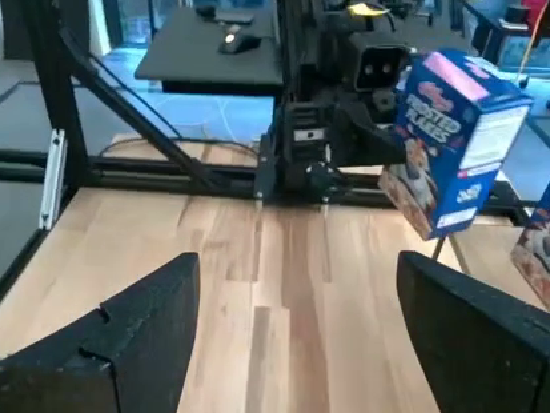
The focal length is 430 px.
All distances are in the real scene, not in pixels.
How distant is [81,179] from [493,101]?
0.65m

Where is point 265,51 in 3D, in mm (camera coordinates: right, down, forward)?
(-26, -415, 1141)

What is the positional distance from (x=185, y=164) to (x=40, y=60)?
0.837 ft

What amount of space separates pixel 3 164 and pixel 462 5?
2.64 metres

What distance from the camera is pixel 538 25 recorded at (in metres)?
2.04

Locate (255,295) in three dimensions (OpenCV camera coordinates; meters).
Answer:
(-0.027, 0.116, 0.568)

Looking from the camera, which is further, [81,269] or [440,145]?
[81,269]

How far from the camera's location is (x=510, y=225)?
708mm

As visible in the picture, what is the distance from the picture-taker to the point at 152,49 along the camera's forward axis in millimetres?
1116

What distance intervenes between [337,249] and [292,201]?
12.9 centimetres

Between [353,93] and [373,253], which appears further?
[373,253]

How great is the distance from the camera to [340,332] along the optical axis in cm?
53.0

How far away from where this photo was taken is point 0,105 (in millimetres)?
2815

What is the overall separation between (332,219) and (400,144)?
1.195 feet

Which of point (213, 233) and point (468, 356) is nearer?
point (468, 356)

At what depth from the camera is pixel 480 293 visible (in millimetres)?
81

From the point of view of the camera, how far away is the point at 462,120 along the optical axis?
0.906 feet

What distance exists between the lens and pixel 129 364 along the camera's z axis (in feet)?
0.21

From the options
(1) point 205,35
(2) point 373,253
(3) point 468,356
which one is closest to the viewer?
(3) point 468,356

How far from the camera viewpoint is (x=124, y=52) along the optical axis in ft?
11.77

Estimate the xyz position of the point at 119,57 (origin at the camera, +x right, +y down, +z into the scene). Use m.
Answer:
(-1.295, -1.232, 3.498)

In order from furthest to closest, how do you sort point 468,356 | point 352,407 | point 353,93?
point 352,407 → point 353,93 → point 468,356

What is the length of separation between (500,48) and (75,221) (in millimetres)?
2285
